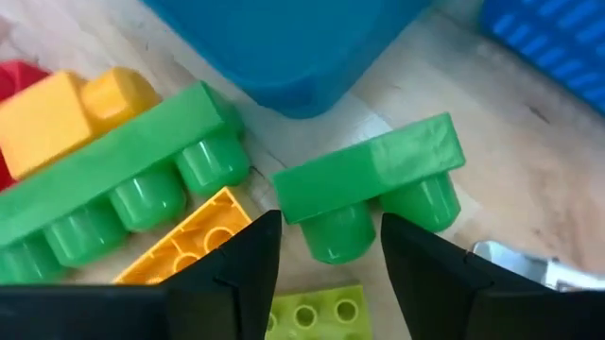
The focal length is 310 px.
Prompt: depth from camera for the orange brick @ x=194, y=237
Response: 12.0 centimeters

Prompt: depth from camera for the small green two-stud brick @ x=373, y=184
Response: 10.2 centimeters

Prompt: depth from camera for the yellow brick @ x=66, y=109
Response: 12.2 centimeters

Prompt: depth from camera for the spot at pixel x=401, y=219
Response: 9.8 centimeters

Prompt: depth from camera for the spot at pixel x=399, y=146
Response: 10.1 centimeters

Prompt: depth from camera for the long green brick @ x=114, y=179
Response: 11.6 centimeters

